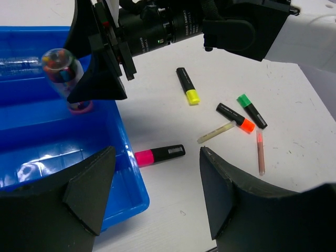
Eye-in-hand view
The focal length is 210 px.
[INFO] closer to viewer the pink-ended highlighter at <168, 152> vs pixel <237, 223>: Pixel <237, 223>
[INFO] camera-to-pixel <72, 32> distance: 27 cm
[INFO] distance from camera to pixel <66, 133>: 36 cm
